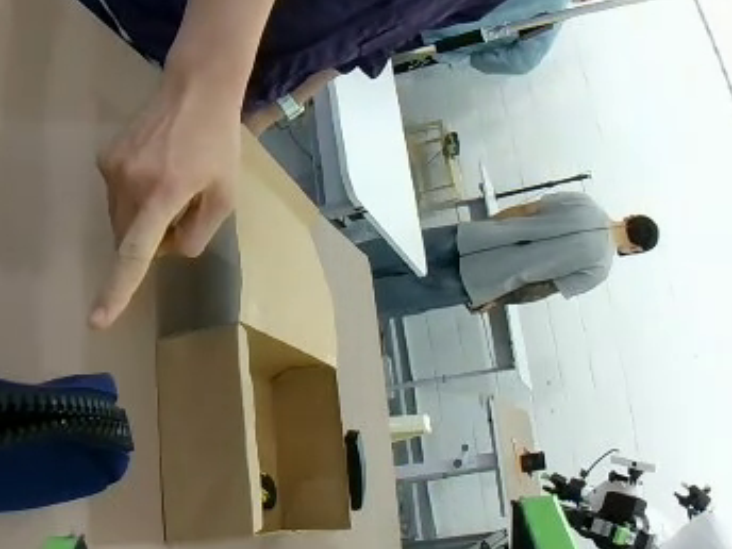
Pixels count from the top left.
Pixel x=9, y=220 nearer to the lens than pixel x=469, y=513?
yes
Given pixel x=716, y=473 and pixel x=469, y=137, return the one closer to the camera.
pixel x=716, y=473
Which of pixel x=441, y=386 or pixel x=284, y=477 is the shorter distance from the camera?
pixel x=284, y=477
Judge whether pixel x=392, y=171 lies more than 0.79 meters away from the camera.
yes
